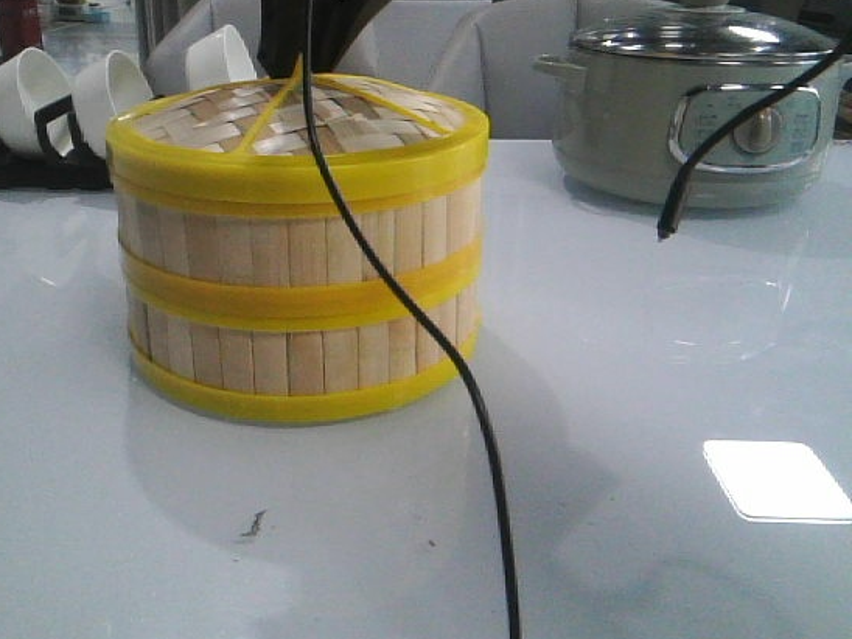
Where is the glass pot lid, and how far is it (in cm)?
(706, 22), 69.9 cm
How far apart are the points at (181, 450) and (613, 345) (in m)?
0.273
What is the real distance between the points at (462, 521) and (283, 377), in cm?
11.4
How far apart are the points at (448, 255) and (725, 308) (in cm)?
24.1
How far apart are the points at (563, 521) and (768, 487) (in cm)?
10.3
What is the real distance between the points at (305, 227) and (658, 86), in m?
0.425
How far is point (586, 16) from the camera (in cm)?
110.7
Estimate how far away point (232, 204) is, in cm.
35.8
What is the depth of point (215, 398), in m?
0.401
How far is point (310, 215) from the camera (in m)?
0.359
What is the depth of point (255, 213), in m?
0.358
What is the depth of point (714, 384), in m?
0.438
